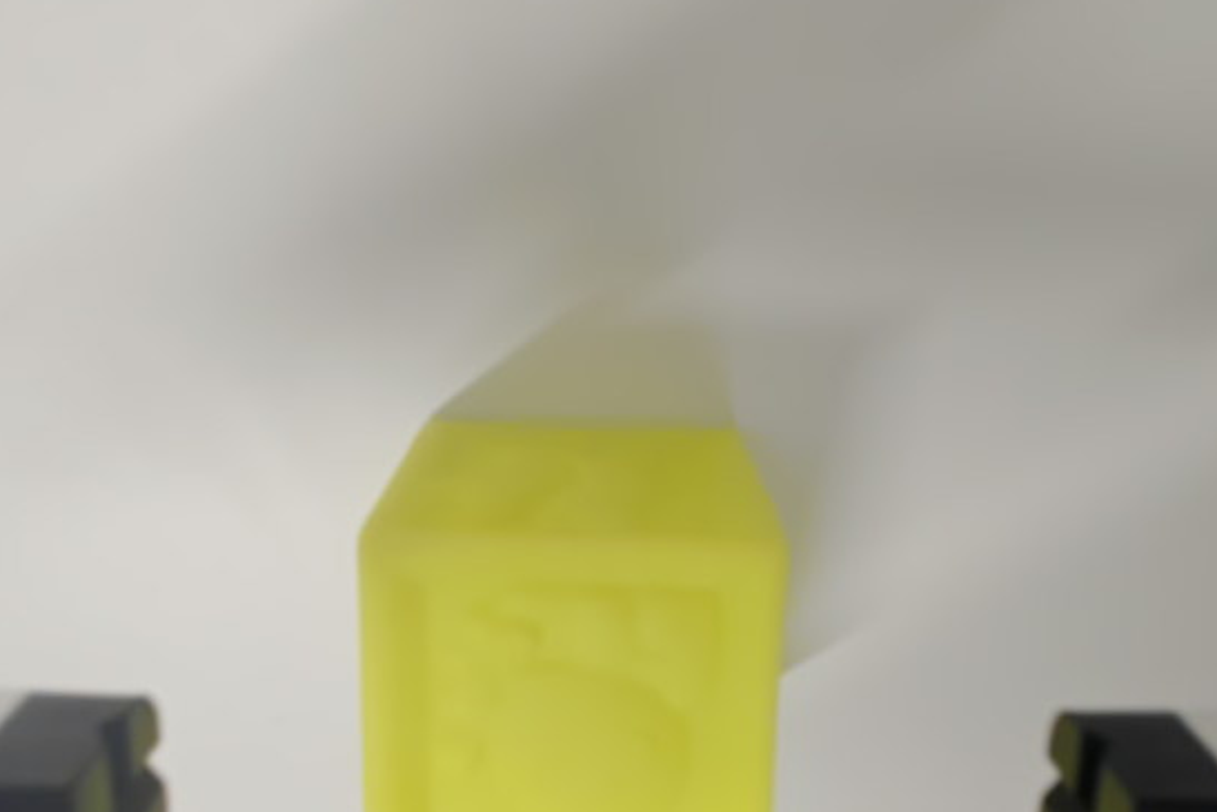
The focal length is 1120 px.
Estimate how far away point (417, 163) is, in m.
0.18
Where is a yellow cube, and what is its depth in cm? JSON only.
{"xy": [575, 586], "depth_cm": 14.3}
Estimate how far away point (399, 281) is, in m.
0.18
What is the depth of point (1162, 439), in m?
0.19
